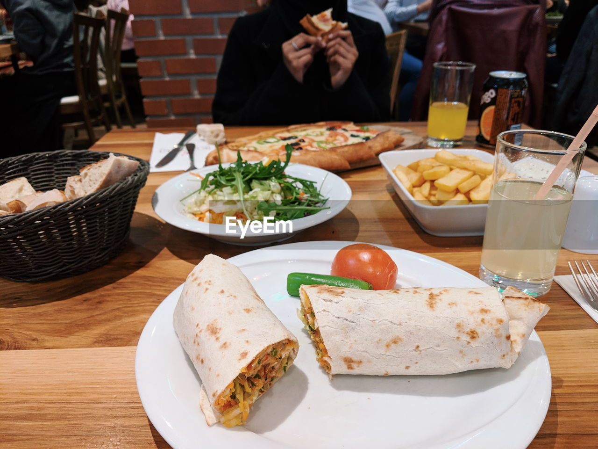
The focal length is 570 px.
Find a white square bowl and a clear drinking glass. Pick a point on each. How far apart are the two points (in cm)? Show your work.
White square bowl: pixel (437, 213), depth ≈ 52.3 cm
Clear drinking glass: pixel (523, 214), depth ≈ 43.9 cm
Offset in the image plane ≈ 4.7 cm
Depth offset = 52.3 - 43.9 = 8.4 cm
Straight-line distance = √(offset in the image plane² + depth offset²) = √(4.7² + 8.4²) = 9.6 cm
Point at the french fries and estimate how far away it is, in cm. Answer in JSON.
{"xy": [448, 179], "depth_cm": 54.5}
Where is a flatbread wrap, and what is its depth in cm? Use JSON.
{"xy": [417, 328], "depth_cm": 38.3}
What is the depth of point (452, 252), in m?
0.525
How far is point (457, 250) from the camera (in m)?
0.529
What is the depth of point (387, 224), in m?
0.580
